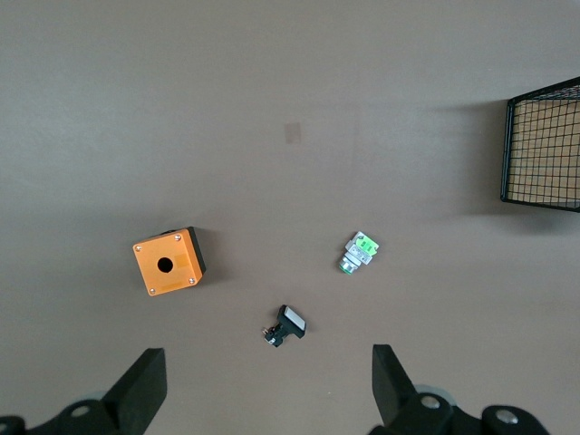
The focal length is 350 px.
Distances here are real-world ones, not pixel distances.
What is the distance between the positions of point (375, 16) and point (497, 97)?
0.729ft

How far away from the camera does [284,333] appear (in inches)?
21.80

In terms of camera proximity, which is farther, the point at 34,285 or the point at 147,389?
the point at 34,285

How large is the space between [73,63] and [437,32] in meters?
0.53

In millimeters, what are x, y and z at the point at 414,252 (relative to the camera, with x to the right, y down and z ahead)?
(195, 50, 563)

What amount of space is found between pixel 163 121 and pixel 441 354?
1.921ft

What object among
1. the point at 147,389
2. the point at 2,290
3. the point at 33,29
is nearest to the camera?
the point at 147,389

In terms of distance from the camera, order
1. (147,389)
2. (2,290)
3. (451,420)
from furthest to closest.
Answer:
(2,290), (147,389), (451,420)

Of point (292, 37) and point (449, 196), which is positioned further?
point (449, 196)

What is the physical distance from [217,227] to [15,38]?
1.270ft

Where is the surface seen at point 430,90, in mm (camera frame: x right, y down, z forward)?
(208, -198, 525)

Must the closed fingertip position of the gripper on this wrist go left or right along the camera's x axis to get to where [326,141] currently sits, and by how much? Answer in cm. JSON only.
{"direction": "right", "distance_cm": 6.2}

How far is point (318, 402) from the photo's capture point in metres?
0.60

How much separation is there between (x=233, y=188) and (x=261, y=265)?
0.13 metres

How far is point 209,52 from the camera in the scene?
50.7 cm

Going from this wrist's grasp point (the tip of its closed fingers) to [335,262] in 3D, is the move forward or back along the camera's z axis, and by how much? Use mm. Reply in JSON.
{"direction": "forward", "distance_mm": 396}

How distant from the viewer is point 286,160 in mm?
534

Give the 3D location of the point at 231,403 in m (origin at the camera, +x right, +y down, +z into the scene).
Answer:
(-0.104, 0.310, 0.594)

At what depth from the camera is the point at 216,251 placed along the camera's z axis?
0.55 m

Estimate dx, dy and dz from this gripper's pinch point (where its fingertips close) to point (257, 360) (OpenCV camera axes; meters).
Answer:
(-0.048, 0.168, 0.418)

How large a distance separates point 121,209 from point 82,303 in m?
0.17

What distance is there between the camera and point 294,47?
510 millimetres

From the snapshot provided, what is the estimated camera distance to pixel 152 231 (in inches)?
21.39

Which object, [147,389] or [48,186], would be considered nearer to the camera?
[147,389]

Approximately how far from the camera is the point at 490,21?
1.685 feet

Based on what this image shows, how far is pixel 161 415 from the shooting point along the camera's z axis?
0.59 m

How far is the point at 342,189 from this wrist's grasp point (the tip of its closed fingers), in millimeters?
404
